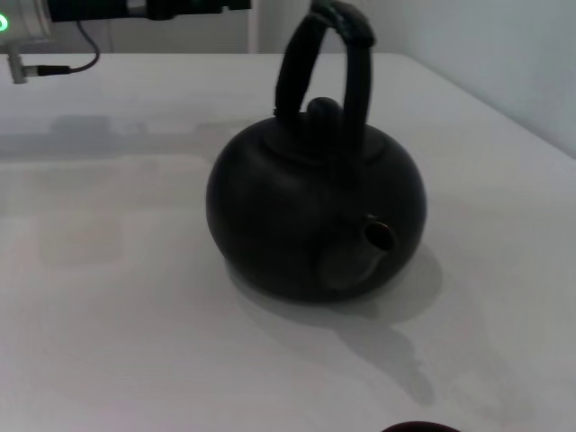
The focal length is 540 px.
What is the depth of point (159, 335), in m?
0.287
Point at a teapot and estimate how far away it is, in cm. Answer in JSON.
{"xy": [317, 197], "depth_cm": 27.1}
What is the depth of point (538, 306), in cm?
32.7
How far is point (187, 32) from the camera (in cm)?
134.7
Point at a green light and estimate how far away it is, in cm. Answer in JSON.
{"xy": [4, 22], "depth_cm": 35.2}
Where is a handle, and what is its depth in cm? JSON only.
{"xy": [338, 15], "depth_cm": 26.6}
